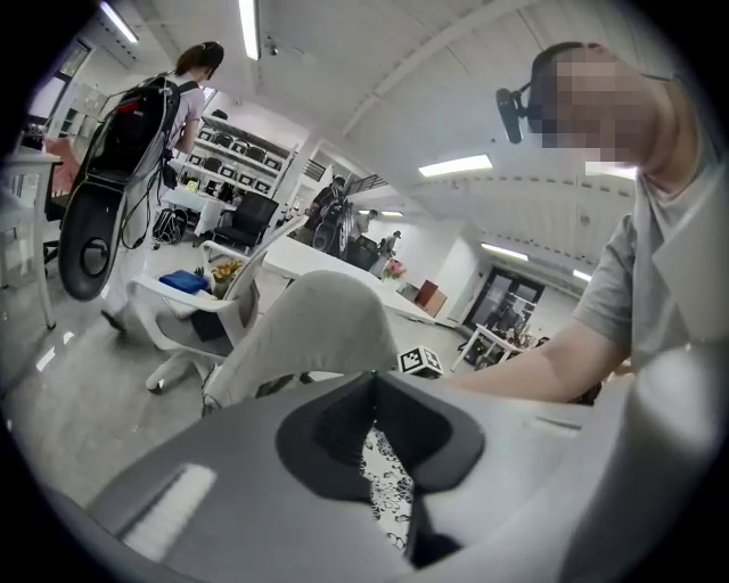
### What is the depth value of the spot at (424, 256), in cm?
444.5 centimeters.

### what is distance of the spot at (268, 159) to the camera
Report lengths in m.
2.163 meters.

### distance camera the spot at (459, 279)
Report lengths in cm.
444.4 centimeters.

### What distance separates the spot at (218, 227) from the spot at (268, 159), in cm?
156.4 centimeters.

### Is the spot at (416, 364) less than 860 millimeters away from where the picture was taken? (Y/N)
Y.

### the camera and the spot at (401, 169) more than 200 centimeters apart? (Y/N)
Y.

